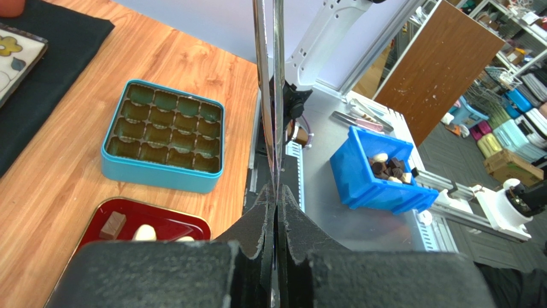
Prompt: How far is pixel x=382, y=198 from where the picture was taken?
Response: Around 61.5 cm.

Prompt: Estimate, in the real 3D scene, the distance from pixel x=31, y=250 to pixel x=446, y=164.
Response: Around 319.6 cm.

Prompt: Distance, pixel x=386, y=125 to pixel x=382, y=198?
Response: Around 39.4 cm.

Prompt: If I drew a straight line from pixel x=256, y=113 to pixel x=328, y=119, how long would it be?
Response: Around 23.8 cm.

